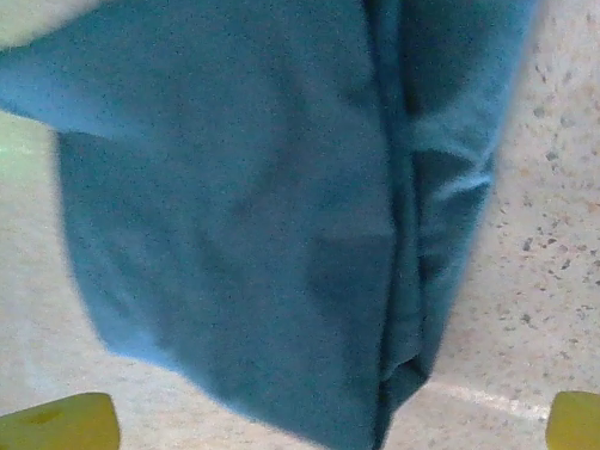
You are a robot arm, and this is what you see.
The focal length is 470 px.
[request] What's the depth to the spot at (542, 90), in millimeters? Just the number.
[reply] 170
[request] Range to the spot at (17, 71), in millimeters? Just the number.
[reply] 217
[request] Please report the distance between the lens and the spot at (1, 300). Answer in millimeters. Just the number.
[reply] 427
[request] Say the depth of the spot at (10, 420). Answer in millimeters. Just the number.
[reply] 80
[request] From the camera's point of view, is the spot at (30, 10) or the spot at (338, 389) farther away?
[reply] spot at (30, 10)
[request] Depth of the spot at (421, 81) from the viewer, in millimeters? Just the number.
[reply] 170
